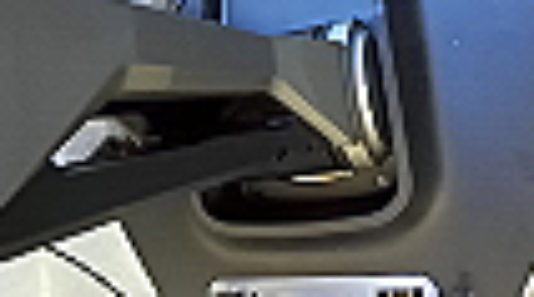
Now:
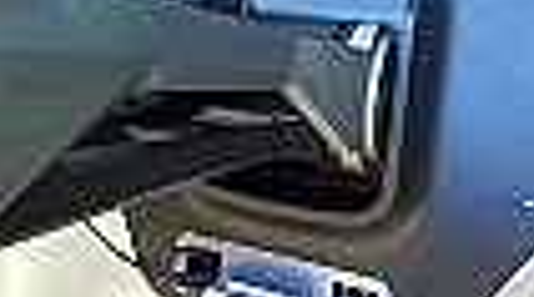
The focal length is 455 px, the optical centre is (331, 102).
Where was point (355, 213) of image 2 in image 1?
[377, 212]
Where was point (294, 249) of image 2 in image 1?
[327, 268]
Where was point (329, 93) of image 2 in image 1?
[317, 88]
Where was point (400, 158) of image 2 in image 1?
[406, 141]
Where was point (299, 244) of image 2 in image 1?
[331, 261]
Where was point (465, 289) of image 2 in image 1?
[506, 260]
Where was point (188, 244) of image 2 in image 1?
[219, 291]
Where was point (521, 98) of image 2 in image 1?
[505, 57]
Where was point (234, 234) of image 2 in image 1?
[262, 269]
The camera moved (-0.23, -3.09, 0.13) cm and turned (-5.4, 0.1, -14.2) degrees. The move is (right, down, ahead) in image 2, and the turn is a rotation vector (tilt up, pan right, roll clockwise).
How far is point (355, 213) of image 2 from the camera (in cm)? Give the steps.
In image 1: (377, 212)
Lens distortion: small
Corrected for the turn = (377, 212) rotated by (5.4, -0.1, 14.2) degrees = (353, 176)
Parallax in y = 176 - 213 = -37 px
Pixels from centre = 176 - 102 = 74 px
Depth = (focal length × move down - pixels from centre × move ahead) / parallax = (455 × (-3.09) - 74 × 0.13) / (-37) = (-1405.95 - 9.62) / (-37) = -1415.57 / (-37) = 38.3 cm
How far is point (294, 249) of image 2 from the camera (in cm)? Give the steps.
In image 1: (327, 268)
Lens distortion: small
Corrected for the turn = (327, 268) rotated by (5.4, -0.1, 14.2) degrees = (292, 215)
Parallax in y = 215 - 249 = -34 px
Pixels from centre = 215 - 102 = 113 px
Depth = (focal length × move down - pixels from centre × move ahead) / parallax = (455 × (-3.09) - 113 × 0.13) / (-34) = (-1405.95 - 14.69) / (-34) = -1420.64 / (-34) = 41.8 cm
